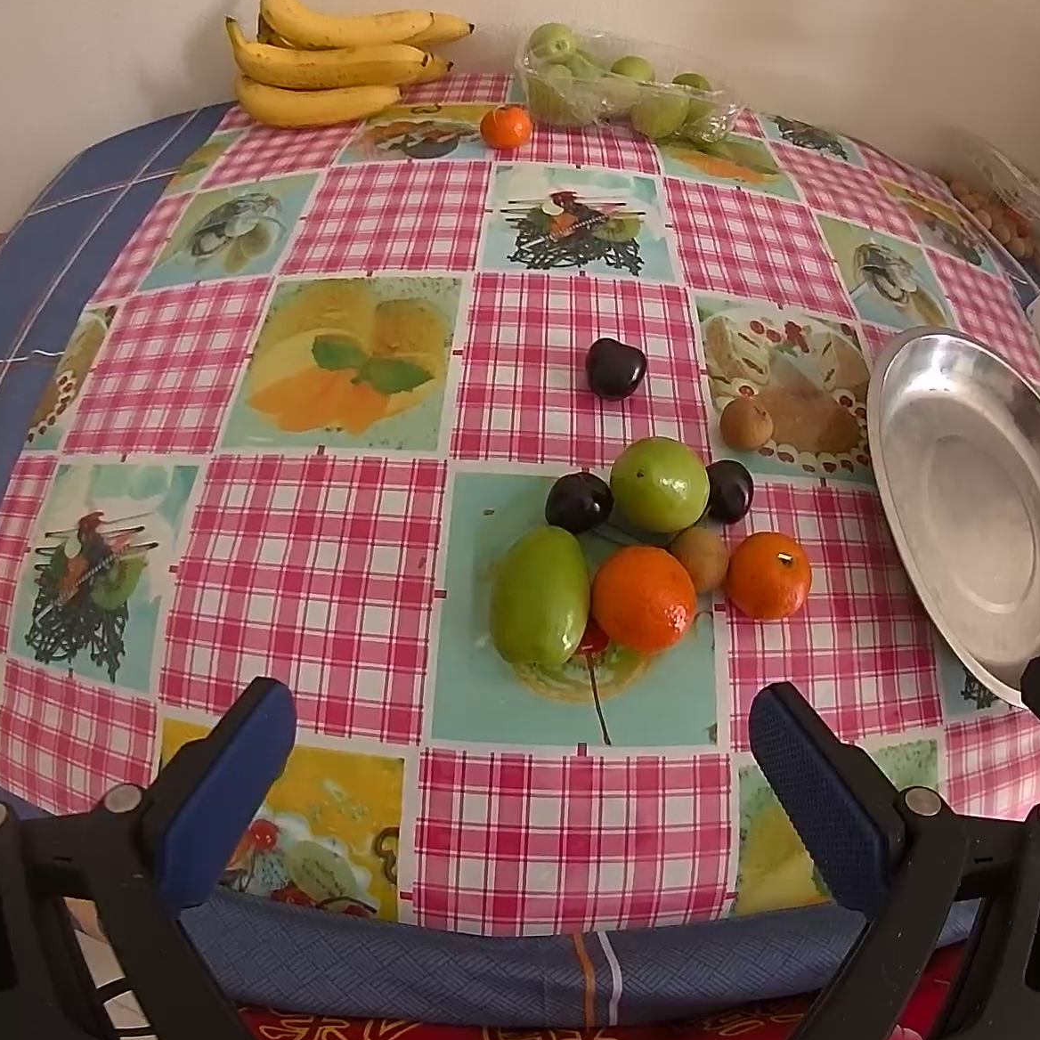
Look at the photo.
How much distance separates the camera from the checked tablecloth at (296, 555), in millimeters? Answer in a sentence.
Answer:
The checked tablecloth at (296, 555) has a depth from the camera of 224 millimeters.
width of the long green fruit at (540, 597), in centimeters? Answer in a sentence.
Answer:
The physical width of the long green fruit at (540, 597) comes out to 3.5 centimeters.
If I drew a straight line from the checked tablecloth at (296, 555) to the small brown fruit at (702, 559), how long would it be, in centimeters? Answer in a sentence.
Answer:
The actual distance between the checked tablecloth at (296, 555) and the small brown fruit at (702, 559) is close to 17.0 centimeters.
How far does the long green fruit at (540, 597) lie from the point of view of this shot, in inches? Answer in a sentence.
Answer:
The camera is separated from the long green fruit at (540, 597) by 7.4 inches.
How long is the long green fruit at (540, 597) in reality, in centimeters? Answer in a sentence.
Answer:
Judging from the image, the long green fruit at (540, 597) is about 5.3 centimeters long.
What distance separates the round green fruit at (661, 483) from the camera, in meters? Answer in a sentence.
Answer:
Measured from the camera, the round green fruit at (661, 483) is 0.196 meters away.
